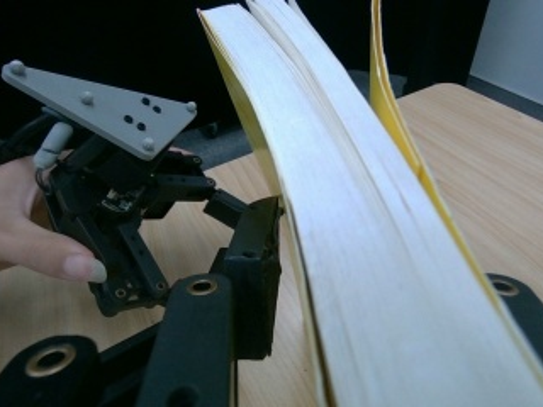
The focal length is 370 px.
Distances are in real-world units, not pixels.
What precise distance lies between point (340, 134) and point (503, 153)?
38.3 centimetres

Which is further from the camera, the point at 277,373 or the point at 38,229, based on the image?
the point at 277,373

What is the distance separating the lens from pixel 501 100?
1482mm

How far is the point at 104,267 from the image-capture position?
8.03 inches

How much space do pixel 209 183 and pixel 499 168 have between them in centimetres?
30.0

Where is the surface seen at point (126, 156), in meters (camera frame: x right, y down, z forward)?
(-0.078, -0.025, 0.205)

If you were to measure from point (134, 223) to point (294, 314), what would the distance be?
13.4cm

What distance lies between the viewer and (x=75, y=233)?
20.8 cm

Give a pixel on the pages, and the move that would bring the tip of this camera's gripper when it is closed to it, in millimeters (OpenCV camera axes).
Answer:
[357, 236], offset (-1, 0, -43)

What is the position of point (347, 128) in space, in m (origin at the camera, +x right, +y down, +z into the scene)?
(0.019, -0.019, 0.091)

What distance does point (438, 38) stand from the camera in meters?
1.32

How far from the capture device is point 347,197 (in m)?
0.08

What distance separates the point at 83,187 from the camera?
0.704 ft

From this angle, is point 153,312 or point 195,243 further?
point 195,243

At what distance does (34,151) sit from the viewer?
0.23 metres

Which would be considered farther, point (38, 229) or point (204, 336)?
point (38, 229)

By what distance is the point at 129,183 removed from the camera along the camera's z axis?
0.22 meters

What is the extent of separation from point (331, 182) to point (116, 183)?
0.17m
